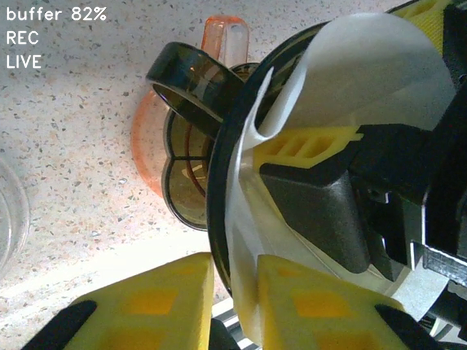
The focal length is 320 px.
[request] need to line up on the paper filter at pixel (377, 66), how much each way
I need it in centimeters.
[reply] Right: 4.6 cm / up: 5.1 cm.
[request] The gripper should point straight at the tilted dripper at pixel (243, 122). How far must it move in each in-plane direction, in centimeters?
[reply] Right: 0.2 cm / up: 4.2 cm.
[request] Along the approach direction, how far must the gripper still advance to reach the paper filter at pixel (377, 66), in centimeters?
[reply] Approx. 3.9 cm.
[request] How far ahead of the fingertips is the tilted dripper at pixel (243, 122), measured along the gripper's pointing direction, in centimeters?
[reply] Approx. 1.1 cm.
